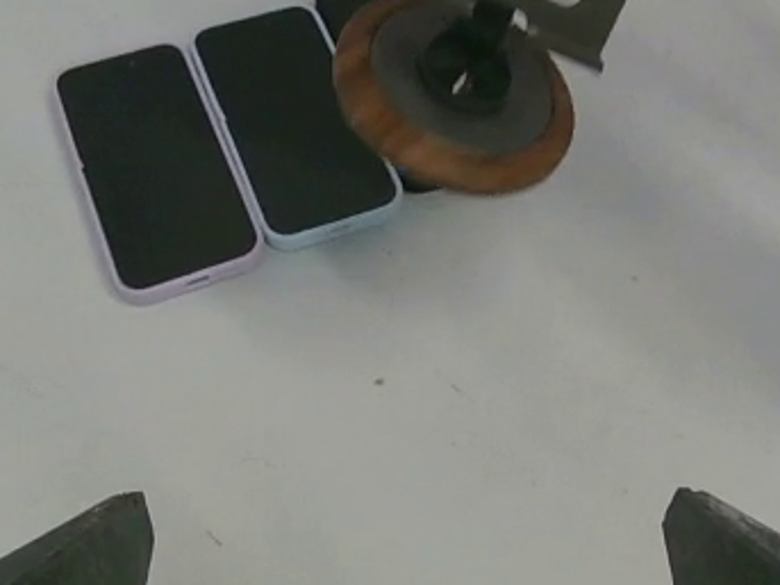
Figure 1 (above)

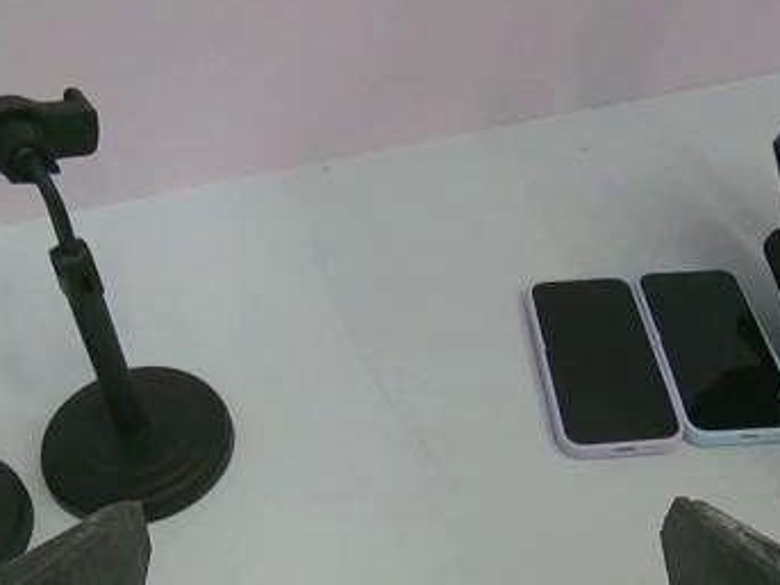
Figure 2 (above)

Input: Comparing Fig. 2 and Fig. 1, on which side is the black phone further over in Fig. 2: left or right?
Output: Right
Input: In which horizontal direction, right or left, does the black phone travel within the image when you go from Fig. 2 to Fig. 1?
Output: Left
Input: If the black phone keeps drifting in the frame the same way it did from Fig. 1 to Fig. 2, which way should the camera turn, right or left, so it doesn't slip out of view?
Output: Right
